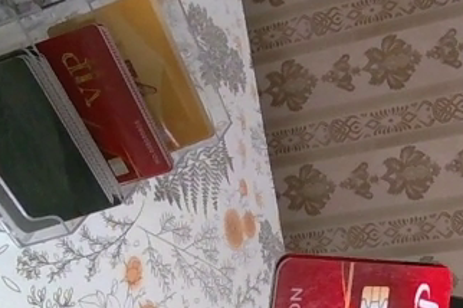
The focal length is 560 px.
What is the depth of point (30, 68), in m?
0.254
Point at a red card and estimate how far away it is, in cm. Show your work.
Location: (82, 55)
Opposite edges: (68, 34), (155, 174)
Span in pixels = sqrt((155 - 68)**2 + (174 - 34)**2) = 165 px
True span ~ 8.4 cm
Distance = focal length * true span / span in pixels = 560 * 8.4 / 165 = 28.5 cm
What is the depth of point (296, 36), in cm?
73.7
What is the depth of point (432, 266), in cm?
12.8
